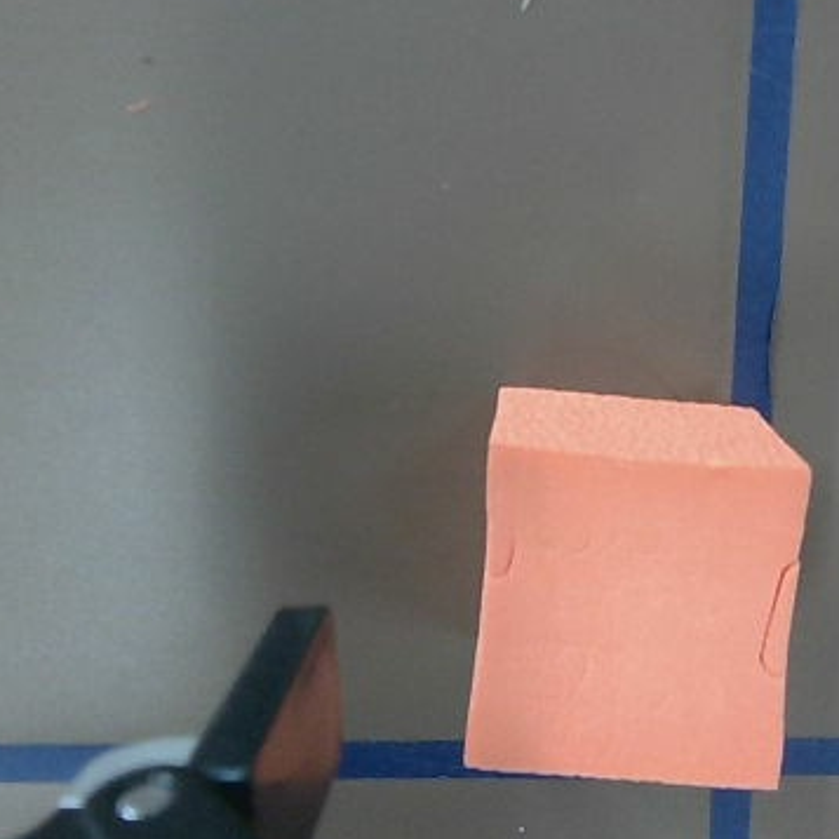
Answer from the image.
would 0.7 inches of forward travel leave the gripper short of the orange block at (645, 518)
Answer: Yes.
